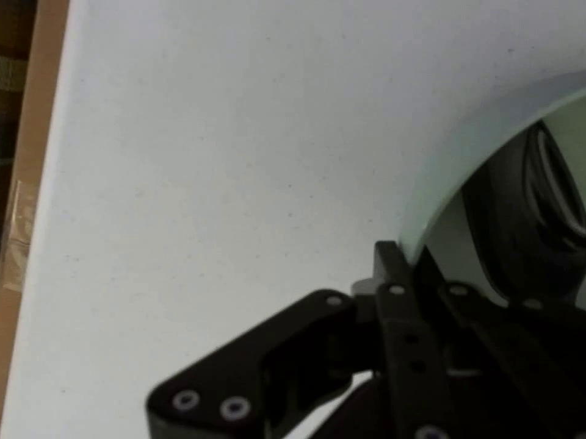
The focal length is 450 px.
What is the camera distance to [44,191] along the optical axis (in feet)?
0.71

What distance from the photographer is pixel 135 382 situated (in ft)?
0.87

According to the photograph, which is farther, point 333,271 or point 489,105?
point 333,271

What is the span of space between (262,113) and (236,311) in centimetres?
10.9

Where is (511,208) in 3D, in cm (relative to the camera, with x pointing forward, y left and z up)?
(17.7, -8.9, 0.4)

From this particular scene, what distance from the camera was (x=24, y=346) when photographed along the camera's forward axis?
250 millimetres

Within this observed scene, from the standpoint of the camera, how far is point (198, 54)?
190mm

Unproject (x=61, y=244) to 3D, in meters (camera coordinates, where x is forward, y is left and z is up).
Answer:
(0.227, 0.112, -0.012)

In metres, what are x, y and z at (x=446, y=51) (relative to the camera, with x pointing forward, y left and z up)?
(0.190, -0.067, 0.073)

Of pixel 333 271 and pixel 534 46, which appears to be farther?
pixel 333 271

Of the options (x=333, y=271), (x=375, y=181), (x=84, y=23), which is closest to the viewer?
(x=84, y=23)

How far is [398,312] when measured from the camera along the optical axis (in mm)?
112

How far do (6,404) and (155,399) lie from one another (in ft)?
0.79

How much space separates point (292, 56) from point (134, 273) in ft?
0.43

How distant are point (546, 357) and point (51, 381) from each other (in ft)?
0.86

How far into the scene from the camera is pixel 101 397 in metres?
0.27

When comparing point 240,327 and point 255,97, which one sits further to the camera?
point 240,327

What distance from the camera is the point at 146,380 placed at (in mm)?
264

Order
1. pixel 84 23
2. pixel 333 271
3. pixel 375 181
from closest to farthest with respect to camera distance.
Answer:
pixel 84 23 → pixel 375 181 → pixel 333 271

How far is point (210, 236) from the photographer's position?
0.23m

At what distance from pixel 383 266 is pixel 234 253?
0.10 meters

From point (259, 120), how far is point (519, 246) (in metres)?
0.12

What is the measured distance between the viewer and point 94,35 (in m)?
0.19
